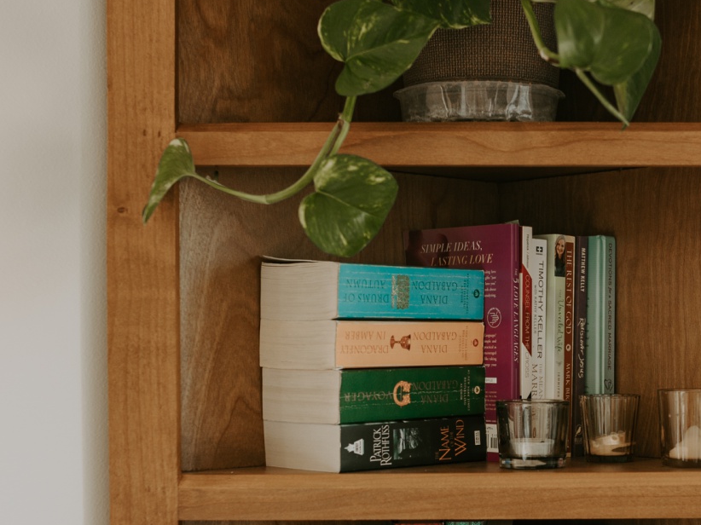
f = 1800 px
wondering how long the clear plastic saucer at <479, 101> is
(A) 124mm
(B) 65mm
A
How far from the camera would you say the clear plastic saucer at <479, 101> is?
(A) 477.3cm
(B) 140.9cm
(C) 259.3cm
B
